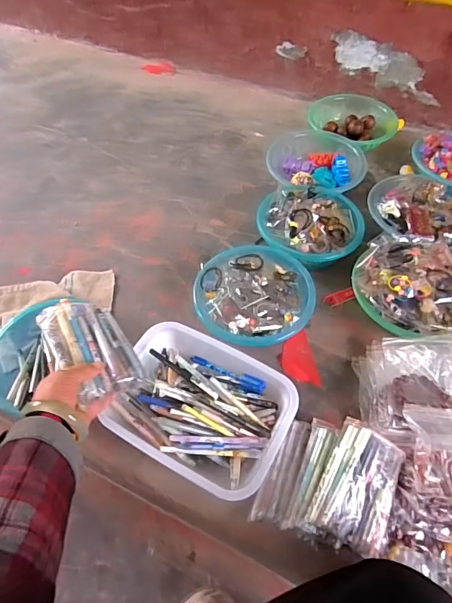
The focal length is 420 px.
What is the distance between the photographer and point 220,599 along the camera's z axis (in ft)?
2.287

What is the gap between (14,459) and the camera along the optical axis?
1.301ft

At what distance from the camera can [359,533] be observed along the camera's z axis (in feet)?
1.891

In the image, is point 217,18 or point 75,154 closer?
point 75,154

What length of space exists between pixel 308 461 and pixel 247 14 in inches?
49.69

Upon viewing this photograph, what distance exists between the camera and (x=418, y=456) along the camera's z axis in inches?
24.66

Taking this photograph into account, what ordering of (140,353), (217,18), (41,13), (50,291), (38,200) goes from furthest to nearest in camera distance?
(41,13) > (217,18) > (38,200) > (50,291) > (140,353)

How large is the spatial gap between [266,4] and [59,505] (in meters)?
1.350

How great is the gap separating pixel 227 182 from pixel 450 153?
0.550m

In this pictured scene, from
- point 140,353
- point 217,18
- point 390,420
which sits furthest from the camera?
point 217,18

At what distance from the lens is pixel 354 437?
619 mm

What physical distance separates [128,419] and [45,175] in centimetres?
74.1

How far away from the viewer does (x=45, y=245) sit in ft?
3.190

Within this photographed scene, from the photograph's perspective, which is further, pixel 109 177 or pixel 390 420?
pixel 109 177

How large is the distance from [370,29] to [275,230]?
26.91 inches

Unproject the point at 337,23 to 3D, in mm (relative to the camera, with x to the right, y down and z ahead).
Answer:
(306, -761, 1145)

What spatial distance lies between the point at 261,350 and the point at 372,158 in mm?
706

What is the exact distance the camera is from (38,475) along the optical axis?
390 millimetres

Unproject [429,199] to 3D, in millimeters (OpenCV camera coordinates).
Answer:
(451, -226, 927)

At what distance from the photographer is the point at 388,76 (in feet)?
3.882

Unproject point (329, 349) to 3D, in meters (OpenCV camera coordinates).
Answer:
(0.199, 0.092, 0.803)

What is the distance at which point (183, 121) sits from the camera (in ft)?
4.187

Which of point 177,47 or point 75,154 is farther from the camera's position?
point 177,47
